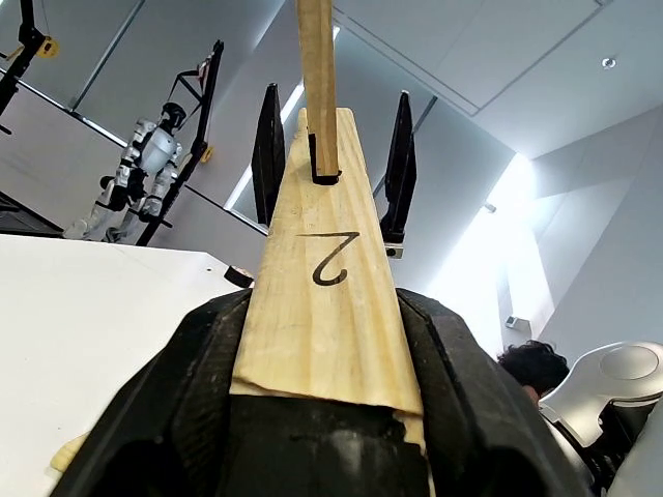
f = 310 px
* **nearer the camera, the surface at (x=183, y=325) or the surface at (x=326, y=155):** The surface at (x=183, y=325)
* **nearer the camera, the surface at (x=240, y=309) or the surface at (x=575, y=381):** The surface at (x=240, y=309)
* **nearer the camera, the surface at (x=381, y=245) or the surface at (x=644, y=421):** The surface at (x=381, y=245)
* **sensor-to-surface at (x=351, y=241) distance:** 10.1 cm
